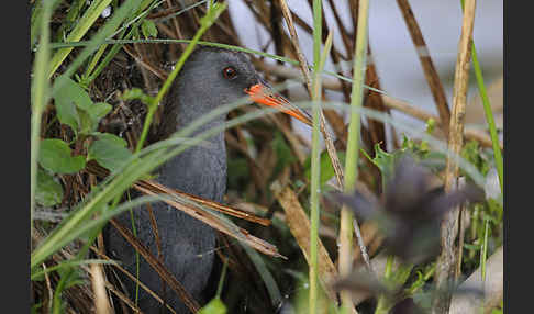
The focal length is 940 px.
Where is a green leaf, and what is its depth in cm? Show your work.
Location: (78, 108)
Endpoints: (58, 90), (97, 124)
Size in pixels = √((97 - 58)² + (124 - 90)²) = 52 px
True size ≈ 2.7 cm
Distance from the camera = focal length · true size / size in pixels = 940 · 2.7 / 52 = 48.8 cm
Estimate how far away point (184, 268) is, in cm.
67.4
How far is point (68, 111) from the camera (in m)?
0.489
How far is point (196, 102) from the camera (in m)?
0.687
